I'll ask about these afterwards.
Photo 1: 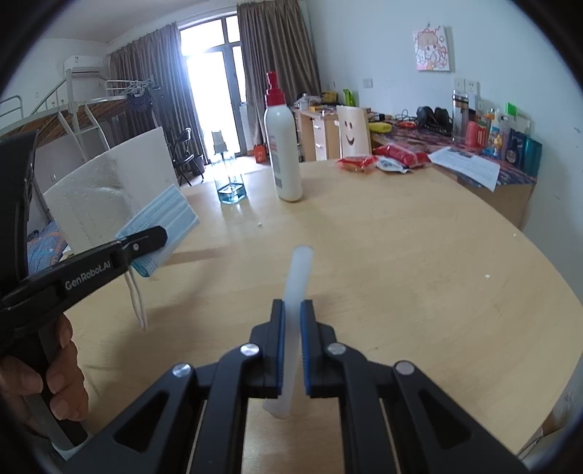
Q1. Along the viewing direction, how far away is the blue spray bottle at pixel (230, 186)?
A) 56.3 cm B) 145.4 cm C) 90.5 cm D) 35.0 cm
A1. D

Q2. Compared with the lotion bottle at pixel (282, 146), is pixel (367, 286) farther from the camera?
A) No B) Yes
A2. A

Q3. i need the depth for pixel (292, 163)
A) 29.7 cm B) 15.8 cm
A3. A

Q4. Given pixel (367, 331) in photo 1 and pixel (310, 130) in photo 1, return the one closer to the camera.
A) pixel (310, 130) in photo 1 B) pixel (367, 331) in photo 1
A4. B

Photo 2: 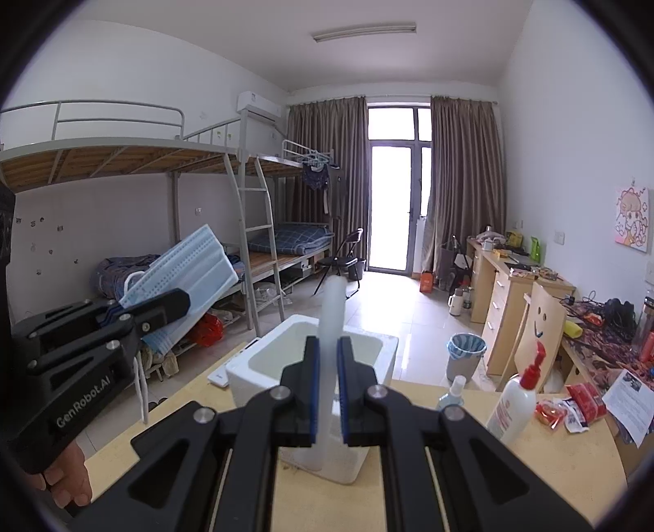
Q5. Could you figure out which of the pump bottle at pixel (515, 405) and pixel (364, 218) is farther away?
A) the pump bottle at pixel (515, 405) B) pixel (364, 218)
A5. B

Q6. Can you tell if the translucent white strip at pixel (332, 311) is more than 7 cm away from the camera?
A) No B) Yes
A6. B

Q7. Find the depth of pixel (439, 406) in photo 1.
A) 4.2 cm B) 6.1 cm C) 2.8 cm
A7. A

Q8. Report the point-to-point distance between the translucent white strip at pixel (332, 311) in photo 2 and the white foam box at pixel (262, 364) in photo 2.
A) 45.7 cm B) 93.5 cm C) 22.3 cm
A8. C

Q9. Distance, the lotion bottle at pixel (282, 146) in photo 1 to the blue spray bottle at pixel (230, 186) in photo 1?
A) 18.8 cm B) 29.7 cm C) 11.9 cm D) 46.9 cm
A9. C

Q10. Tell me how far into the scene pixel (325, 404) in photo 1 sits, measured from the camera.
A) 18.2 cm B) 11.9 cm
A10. B

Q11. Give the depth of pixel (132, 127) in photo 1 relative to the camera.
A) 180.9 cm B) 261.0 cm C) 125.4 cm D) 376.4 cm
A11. B

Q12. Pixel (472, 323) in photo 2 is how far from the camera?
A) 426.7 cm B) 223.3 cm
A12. B

